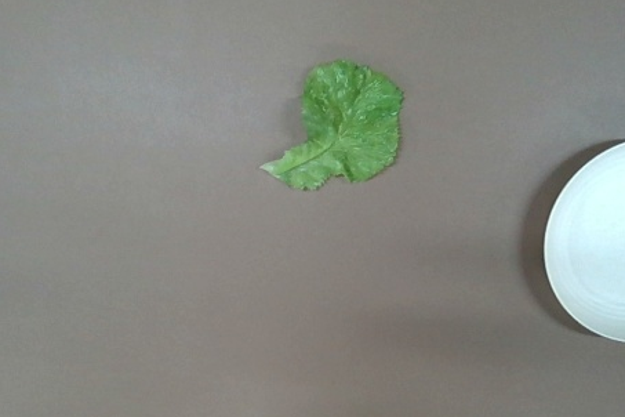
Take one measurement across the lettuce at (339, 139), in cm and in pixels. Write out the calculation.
Physical span ≈ 13.9 cm
Opposite edges: (315, 188), (374, 72)
Span in the image = √((374 − 315)² + (188 − 72)²) = 130 px
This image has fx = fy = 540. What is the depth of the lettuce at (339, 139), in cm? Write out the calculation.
Distance = focal length × physical span / span in the image = 540 × 13.9 / 130 = 57.7 cm
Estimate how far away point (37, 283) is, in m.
0.632
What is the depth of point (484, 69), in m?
0.573
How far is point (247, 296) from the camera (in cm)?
62.4
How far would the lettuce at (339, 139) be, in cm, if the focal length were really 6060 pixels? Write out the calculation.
Distance = focal length × physical span / span in the image = 6060 × 13.9 / 130 = 648.0 cm
